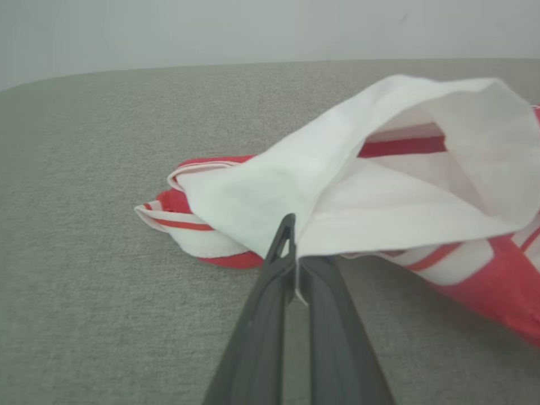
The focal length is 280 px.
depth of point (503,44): 43.1 centimeters
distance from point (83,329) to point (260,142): 15.3 centimeters
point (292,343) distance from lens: 12.7 centimeters
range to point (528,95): 23.9 centimeters
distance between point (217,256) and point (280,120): 12.9 centimeters
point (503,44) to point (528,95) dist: 29.9 centimeters
